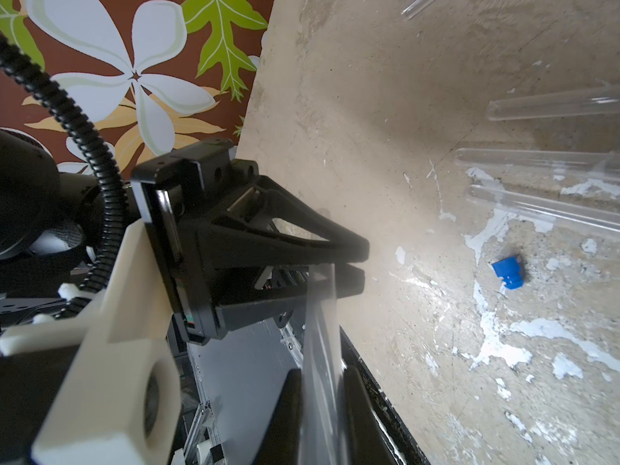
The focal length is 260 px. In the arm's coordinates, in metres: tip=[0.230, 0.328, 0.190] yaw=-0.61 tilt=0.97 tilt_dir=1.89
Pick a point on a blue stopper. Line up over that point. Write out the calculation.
Blue stopper: pixel (506, 269)
Where the gripper would land: (319, 385)
Offset right in the picture ≈ 0.015 m
Offset up in the picture ≈ 0.033 m
Picture right, in the arm's axes = (cos(yaw), sin(yaw)) = (cos(-0.61), sin(-0.61)) = (0.820, -0.573)
Picture up, in the arm's axes = (-sin(yaw), cos(yaw)) = (0.573, 0.820)
Move = offset right · picture right + offset up · picture up = 0.015 · (0.820, -0.573) + 0.033 · (0.573, 0.820) = (0.031, 0.018) m
Goal = tip + move = (0.230, 0.328) + (0.031, 0.018) = (0.261, 0.346) m
Distance to move = √(0.031² + 0.018²) = 0.036 m
Lined up before moving (within 0.02 m)? 0.036 ≥ 0.02, so no
